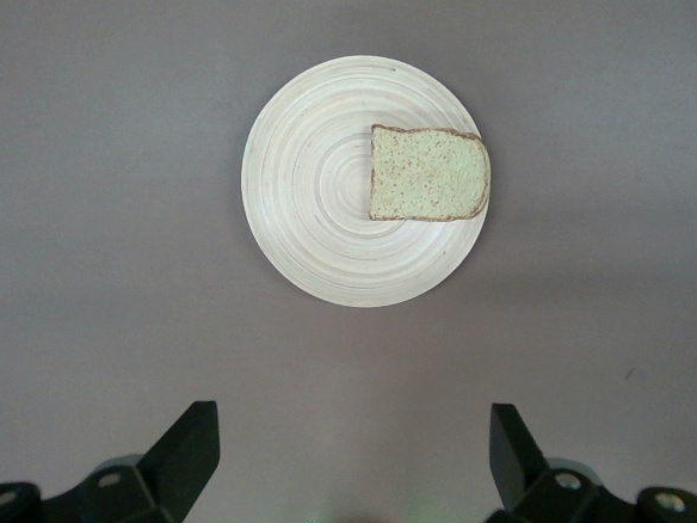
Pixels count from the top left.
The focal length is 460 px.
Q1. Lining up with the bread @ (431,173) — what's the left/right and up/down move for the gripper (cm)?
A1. right: 6.7 centimetres, then up: 12.5 centimetres

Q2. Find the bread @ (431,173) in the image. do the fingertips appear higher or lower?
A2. lower

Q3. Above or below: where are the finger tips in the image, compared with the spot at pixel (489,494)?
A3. above

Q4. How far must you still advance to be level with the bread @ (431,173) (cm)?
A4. 39.9 centimetres

